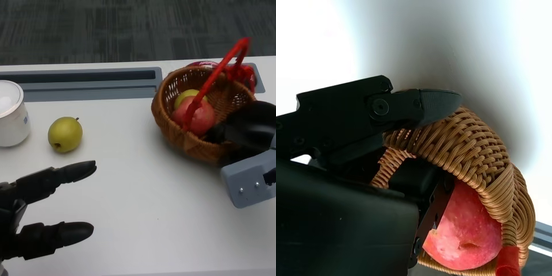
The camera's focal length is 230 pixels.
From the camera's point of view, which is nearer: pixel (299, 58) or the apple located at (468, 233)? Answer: apple located at (468, 233)
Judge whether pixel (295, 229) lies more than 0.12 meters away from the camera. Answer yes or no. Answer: No
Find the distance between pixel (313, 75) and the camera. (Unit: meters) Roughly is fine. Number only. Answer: 0.23
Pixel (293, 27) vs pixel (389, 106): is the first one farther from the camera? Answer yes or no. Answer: Yes
